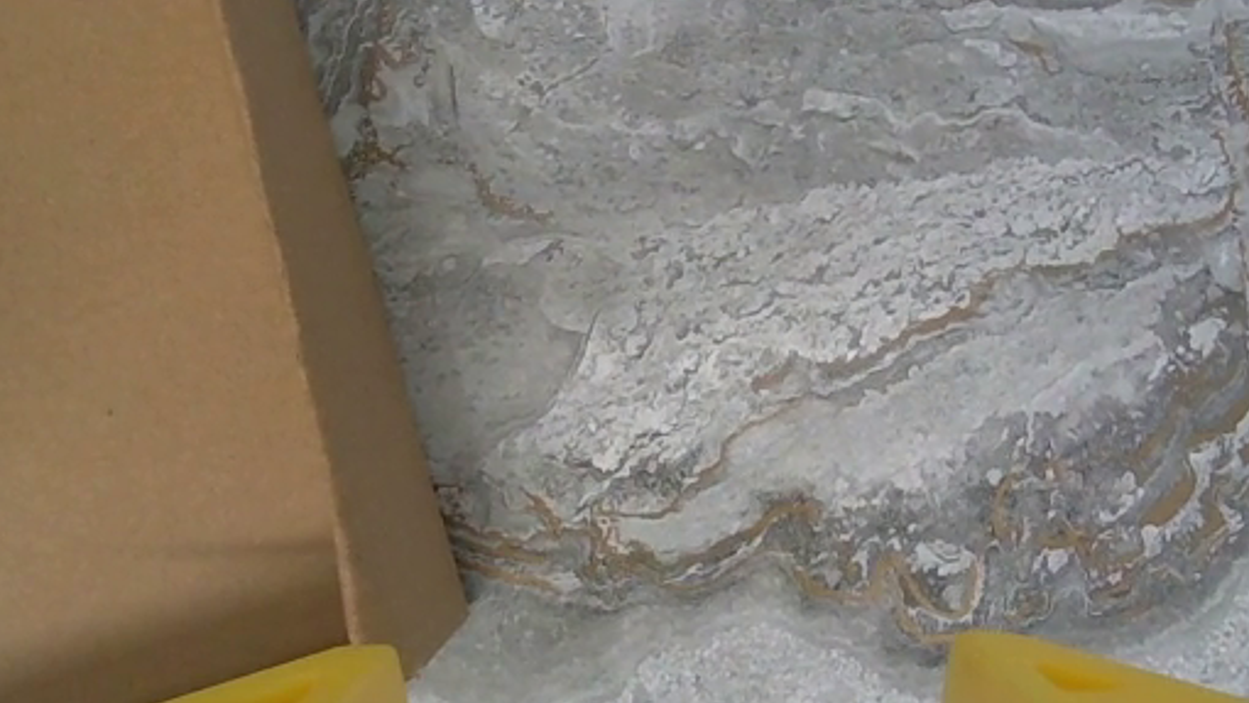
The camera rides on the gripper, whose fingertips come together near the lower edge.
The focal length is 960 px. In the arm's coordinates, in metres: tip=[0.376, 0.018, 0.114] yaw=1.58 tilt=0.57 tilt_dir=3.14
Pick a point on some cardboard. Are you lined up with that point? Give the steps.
Cardboard: pixel (153, 469)
Spot straight below the gripper: (669, 565)
Gap right in the picture ≈ -0.104 m
Gap up in the picture ≈ 0.021 m
Picture right, in the arm's axes = (cos(yaw), sin(yaw)) = (cos(1.58), sin(1.58)) = (-0.009, 1.000)
Picture up, in the arm's axes = (-sin(yaw), cos(yaw)) = (-1.000, -0.009)
Move = gap right · picture right + gap up · picture up = -0.104 · (-0.009, 1.000) + 0.021 · (-1.000, -0.009) = (-0.020, -0.104) m
Goal = tip + move = (0.376, 0.018) + (-0.020, -0.104) = (0.356, -0.086) m
Distance to move = √((-0.020)² + (-0.104)²) = 0.106 m
Lined up (within 0.02 m)? 0.106 ≥ 0.02, so no
